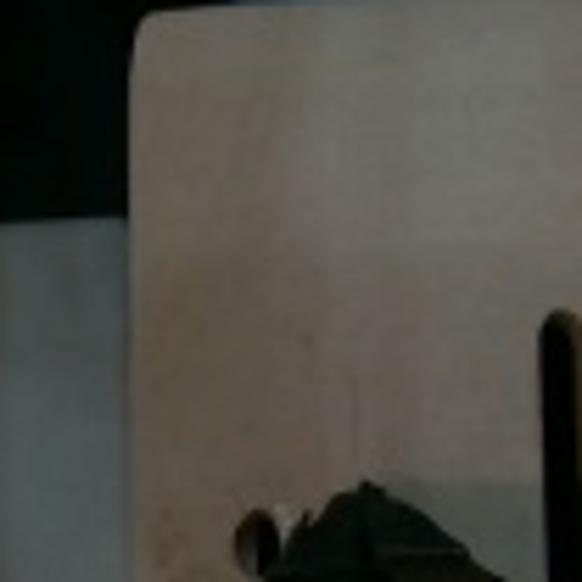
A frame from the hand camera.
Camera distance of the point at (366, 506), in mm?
Its depth is about 126 millimetres.

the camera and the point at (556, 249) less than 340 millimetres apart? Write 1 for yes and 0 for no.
1

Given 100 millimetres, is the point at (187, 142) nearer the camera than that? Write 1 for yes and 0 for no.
0

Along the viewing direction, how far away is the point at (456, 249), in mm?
It's 146 millimetres away.

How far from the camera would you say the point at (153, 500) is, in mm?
About 142 millimetres.

